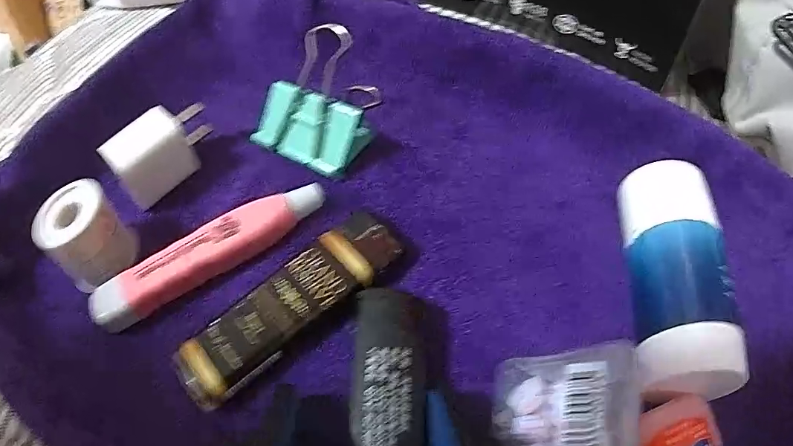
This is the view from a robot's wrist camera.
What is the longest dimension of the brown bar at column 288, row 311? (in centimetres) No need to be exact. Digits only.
8
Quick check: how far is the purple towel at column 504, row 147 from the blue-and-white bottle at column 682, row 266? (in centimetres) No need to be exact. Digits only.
9
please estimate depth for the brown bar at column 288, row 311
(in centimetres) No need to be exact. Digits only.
13
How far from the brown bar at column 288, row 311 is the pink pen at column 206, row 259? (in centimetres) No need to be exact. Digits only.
3
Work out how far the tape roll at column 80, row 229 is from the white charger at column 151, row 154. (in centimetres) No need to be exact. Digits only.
4
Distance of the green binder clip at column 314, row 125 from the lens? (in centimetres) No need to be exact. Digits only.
16
